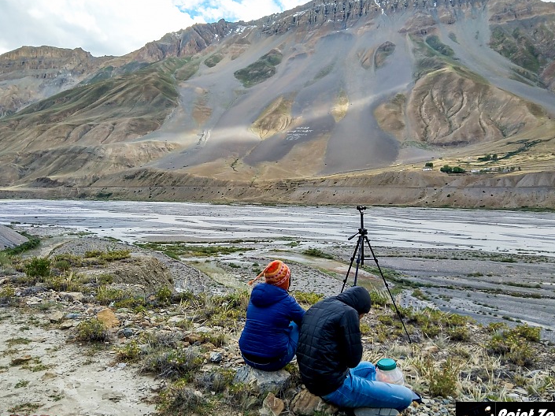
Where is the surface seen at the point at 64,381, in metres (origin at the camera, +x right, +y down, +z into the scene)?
(-2.90, 2.36, 5.13)

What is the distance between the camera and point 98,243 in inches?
1165

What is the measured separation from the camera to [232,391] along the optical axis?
4881mm

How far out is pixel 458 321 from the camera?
1034 centimetres

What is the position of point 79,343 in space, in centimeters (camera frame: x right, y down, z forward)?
(-339, 232, 645)

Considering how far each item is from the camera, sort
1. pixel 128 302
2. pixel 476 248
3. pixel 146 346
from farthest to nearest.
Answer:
pixel 476 248 > pixel 128 302 > pixel 146 346

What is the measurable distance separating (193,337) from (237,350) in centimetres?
86

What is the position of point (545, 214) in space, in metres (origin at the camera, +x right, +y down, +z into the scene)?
(37.96, 0.94, 55.52)

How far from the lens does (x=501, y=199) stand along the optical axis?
65.5 meters

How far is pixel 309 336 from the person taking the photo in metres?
4.27

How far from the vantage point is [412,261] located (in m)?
27.1

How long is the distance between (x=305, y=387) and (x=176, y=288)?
12.8 metres

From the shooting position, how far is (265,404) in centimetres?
472

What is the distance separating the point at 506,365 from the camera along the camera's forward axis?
696 cm

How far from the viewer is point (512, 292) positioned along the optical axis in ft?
63.3

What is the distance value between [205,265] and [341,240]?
639 inches

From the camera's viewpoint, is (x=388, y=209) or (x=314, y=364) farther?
(x=388, y=209)

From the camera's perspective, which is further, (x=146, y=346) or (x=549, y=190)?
(x=549, y=190)

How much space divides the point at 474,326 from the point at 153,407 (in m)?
9.03

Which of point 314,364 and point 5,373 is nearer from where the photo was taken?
point 314,364

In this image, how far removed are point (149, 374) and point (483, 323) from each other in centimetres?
1259

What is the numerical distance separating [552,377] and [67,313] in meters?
8.94

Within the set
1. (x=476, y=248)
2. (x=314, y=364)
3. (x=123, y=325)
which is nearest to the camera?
(x=314, y=364)
